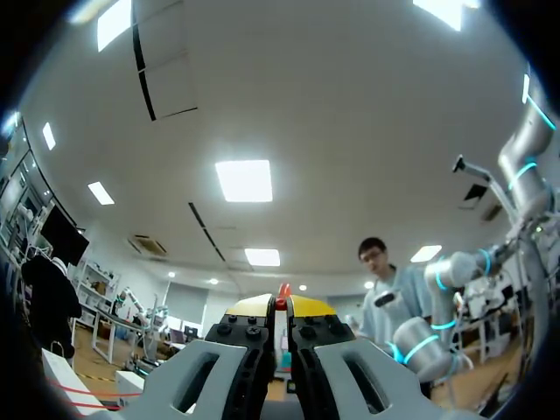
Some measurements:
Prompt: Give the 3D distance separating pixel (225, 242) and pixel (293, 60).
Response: approx. 2.86 m

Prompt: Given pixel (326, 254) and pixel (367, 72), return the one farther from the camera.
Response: pixel (326, 254)

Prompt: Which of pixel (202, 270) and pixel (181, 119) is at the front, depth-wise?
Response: pixel (181, 119)

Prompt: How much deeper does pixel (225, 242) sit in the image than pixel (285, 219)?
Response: approx. 0.53 m

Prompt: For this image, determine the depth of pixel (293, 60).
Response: approx. 1.06 m

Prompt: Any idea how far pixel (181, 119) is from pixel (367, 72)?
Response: approx. 1.75 m

